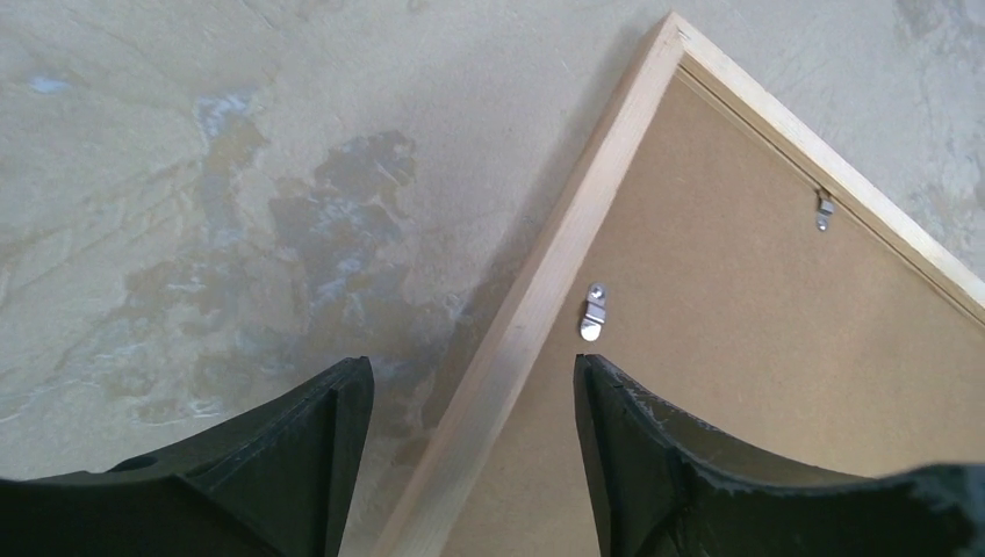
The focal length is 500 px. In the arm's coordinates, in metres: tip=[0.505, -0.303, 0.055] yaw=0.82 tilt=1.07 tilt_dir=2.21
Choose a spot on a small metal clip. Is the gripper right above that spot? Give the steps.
Small metal clip: pixel (826, 208)
Where the gripper would land: (447, 371)
Gap right in the image ≈ 0.191 m
Gap up in the image ≈ 0.084 m
Image right, in the arm's axes = (cos(yaw), sin(yaw)) = (cos(0.82), sin(0.82)) = (0.682, 0.731)
Image up, in the arm's axes = (-sin(yaw), cos(yaw)) = (-0.731, 0.682)
Move = gap right · image right + gap up · image up = 0.191 · (0.682, 0.731) + 0.084 · (-0.731, 0.682) = (0.069, 0.197) m
New position = tip + move = (0.505, -0.303) + (0.069, 0.197) = (0.574, -0.106) m
Distance to move = √(0.069² + 0.197²) = 0.209 m
Lined up (within 0.02 m)? 0.209 ≥ 0.02, so no
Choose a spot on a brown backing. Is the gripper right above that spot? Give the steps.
Brown backing: pixel (781, 327)
Where the gripper would land: (447, 371)
Gap right in the image ≈ 0.164 m
Gap up in the image ≈ 0.023 m
Image right, in the arm's axes = (cos(yaw), sin(yaw)) = (cos(0.82), sin(0.82)) = (0.682, 0.731)
Image up, in the arm's axes = (-sin(yaw), cos(yaw)) = (-0.731, 0.682)
Move = gap right · image right + gap up · image up = 0.164 · (0.682, 0.731) + 0.023 · (-0.731, 0.682) = (0.095, 0.136) m
New position = tip + move = (0.505, -0.303) + (0.095, 0.136) = (0.600, -0.167) m
Distance to move = √(0.095² + 0.136²) = 0.166 m
Lined up (within 0.02 m)? 0.166 ≥ 0.02, so no
